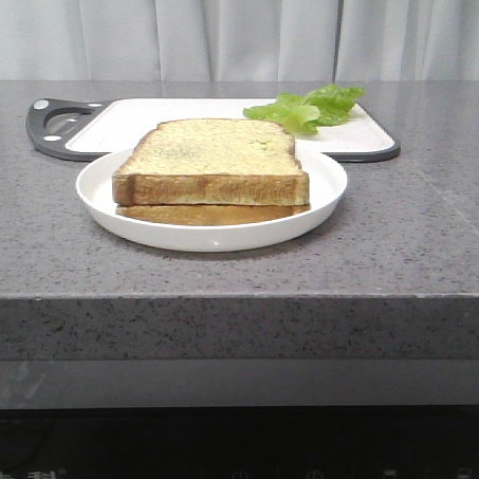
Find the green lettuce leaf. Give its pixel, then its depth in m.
(329, 104), 0.547 m
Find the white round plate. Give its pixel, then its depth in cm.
(94, 176), 37.7 cm
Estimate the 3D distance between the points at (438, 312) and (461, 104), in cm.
73.3
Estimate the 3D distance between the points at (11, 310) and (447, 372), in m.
0.24
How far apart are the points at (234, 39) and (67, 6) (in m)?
0.26
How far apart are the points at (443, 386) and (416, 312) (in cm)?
7.5
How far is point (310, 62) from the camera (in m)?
0.83
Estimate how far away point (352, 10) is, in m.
0.80
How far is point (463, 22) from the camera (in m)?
0.85
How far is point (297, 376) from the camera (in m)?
0.30
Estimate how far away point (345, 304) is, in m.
0.26
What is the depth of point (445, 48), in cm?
82.0
